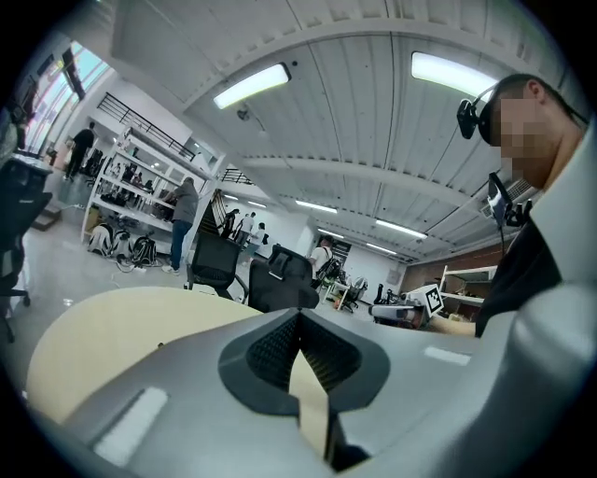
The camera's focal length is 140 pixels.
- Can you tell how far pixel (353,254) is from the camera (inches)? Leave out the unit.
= 197.2
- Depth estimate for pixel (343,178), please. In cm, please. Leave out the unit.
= 270.6
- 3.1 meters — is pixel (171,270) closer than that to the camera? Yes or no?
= yes
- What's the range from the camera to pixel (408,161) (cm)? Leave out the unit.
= 154.8
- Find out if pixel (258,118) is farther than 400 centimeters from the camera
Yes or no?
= no
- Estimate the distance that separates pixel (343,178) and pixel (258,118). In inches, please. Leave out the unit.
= 76.9
